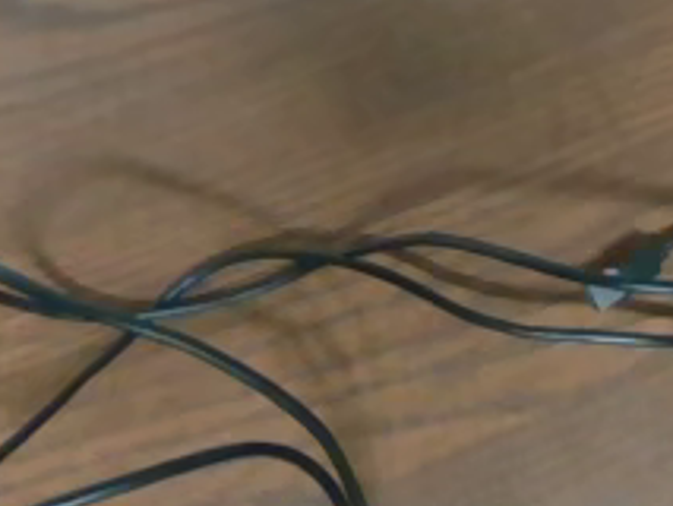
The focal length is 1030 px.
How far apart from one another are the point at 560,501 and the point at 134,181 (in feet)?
0.676

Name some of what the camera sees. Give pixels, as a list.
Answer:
- black cables (624, 270)

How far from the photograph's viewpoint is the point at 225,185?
41.6 centimetres

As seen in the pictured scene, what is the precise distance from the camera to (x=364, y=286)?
0.397 metres

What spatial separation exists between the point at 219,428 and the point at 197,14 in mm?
173

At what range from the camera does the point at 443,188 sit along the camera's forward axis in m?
0.401

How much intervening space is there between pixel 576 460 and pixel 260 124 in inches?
7.07

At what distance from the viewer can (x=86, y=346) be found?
0.407m

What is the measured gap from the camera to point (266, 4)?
43.4 cm

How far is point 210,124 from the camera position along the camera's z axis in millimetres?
424

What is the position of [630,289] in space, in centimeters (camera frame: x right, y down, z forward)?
(11.0, 1.3, 37.8)

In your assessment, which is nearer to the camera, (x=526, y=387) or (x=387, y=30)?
(x=526, y=387)

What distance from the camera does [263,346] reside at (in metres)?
0.396

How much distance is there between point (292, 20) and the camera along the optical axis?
0.431 metres

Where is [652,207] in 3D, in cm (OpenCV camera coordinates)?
(12.2, -1.8, 38.7)

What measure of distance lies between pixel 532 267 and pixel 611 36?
10.3 centimetres
